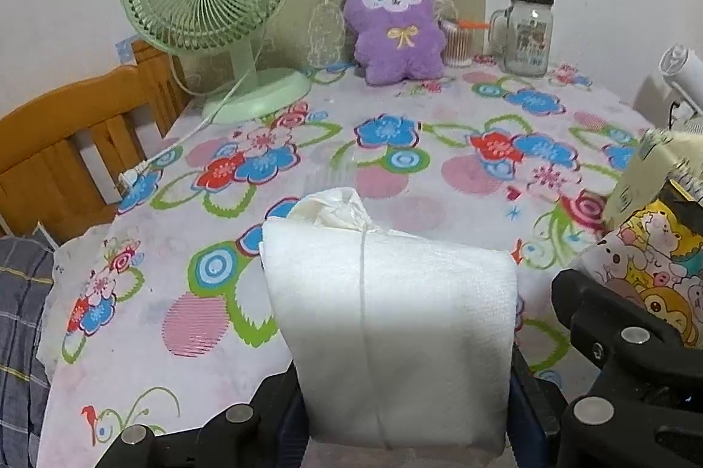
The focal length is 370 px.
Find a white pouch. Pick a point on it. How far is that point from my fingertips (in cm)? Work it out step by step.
Where the fingertips would meet: pixel (406, 344), depth ≈ 13.1 cm
White pouch: pixel (396, 333), depth ≈ 8.6 cm
Forward = object depth − fingertip depth = 8.6 − 13.1 = -4.5 cm
Right of the fingertips ≈ -0.2 cm
Down from the fingertips ≈ -1.4 cm
Straight-line distance = √(forward² + right² + down²) = √((-4.5)² + (-0.2)² + (-1.4)²) = 4.7 cm
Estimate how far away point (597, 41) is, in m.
0.649
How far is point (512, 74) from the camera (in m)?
0.552
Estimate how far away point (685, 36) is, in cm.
64.1
